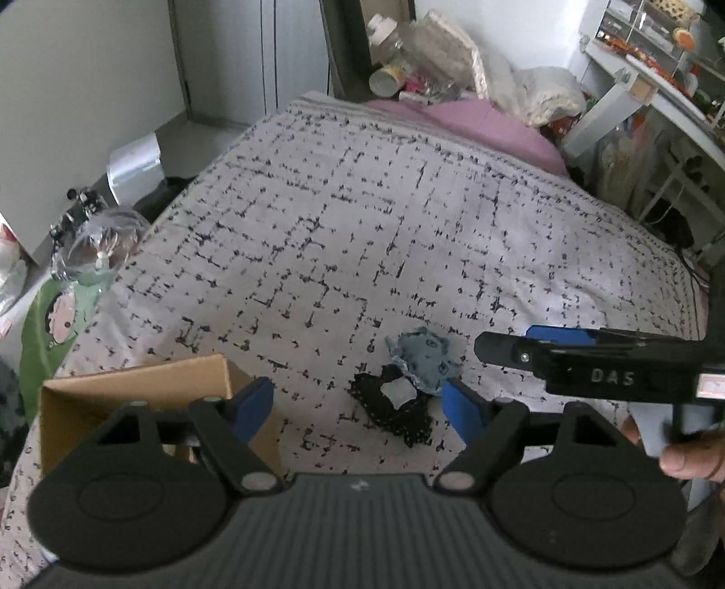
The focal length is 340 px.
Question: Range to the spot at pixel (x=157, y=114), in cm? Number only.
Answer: 106

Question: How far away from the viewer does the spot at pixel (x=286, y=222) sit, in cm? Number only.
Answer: 34

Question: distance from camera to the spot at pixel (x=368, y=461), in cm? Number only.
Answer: 24

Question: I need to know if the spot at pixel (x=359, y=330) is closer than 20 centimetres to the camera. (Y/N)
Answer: N

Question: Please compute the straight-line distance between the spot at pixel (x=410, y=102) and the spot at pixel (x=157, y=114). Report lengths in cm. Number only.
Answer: 114

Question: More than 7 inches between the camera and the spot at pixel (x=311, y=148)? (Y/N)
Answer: Y

